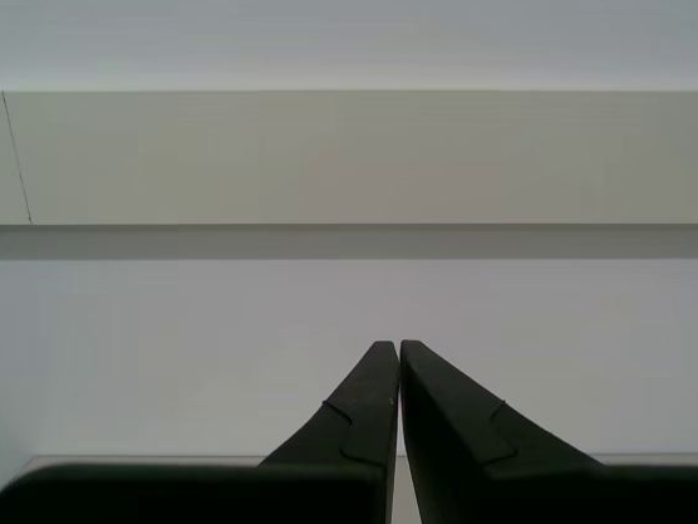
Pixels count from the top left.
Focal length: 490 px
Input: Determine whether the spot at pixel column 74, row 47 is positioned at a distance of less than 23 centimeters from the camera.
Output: nope
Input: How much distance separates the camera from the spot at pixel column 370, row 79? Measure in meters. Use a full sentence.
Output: The range from the camera to the spot at pixel column 370, row 79 is 0.431 meters.
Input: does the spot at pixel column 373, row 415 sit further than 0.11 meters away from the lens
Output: nope
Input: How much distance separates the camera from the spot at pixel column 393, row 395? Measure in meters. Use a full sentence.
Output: The estimated depth of the spot at pixel column 393, row 395 from the camera is 0.075 meters.
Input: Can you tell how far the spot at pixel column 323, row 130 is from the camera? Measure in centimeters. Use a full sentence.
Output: The spot at pixel column 323, row 130 lies at roughly 43.3 centimeters from the camera.
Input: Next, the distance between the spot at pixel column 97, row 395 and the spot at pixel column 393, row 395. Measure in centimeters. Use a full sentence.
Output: The actual distance between the spot at pixel column 97, row 395 and the spot at pixel column 393, row 395 is close to 57.1 centimeters.
